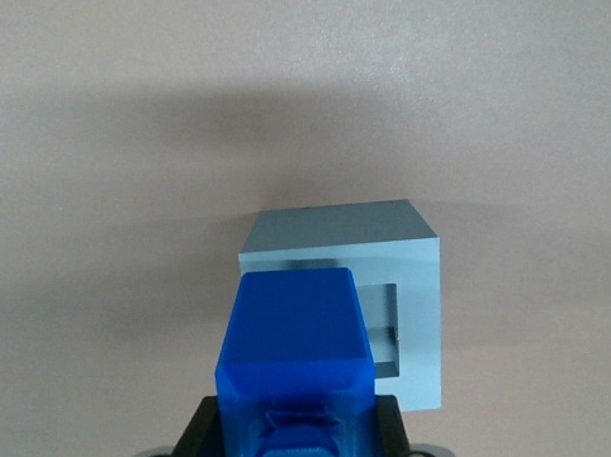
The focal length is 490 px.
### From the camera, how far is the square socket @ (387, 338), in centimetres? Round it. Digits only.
24

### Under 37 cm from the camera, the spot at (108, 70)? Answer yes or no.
Yes

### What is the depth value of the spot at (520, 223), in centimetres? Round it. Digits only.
30

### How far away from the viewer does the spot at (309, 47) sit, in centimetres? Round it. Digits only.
27

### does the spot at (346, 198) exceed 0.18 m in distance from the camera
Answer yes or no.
Yes

